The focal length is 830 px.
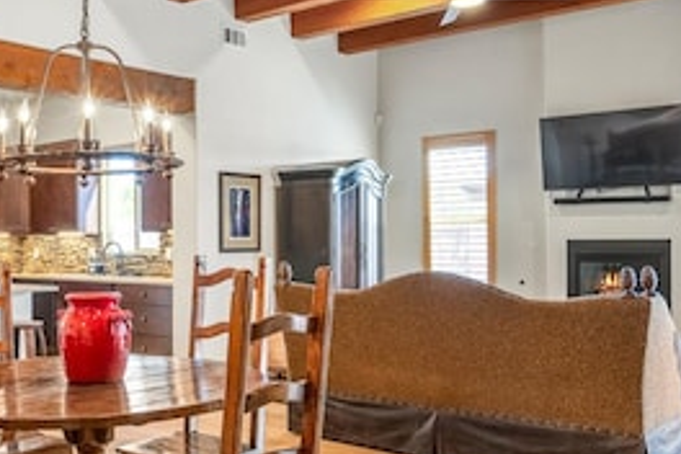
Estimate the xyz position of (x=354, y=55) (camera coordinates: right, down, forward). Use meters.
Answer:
(0.08, -1.71, 8.53)

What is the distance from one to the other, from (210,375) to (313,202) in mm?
4376

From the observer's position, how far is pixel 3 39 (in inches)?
195

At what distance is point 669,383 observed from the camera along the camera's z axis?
436 cm

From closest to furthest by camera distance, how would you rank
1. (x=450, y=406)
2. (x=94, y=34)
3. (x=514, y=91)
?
(x=450, y=406), (x=94, y=34), (x=514, y=91)

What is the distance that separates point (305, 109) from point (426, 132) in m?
1.54

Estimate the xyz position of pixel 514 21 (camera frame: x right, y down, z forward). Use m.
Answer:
(1.37, -1.70, 7.40)

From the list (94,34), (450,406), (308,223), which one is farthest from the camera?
(308,223)

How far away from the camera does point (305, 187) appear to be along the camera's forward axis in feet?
23.0

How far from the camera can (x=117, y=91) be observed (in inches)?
240

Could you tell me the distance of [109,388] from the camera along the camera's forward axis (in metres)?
2.39

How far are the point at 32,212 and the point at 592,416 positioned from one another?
6.43m

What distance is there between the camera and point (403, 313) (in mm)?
4470

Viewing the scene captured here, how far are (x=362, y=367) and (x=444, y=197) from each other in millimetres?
4251

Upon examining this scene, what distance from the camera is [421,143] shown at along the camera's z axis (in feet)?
28.7

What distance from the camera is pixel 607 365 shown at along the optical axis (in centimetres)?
403

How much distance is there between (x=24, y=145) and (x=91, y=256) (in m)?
6.07

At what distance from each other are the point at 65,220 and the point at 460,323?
524 cm

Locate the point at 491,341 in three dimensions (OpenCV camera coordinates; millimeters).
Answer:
(698, 564, 4248)

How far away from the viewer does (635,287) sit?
13.8 feet

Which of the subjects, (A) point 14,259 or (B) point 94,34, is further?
(A) point 14,259

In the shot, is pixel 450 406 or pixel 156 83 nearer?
pixel 450 406

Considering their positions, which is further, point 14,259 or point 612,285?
point 14,259
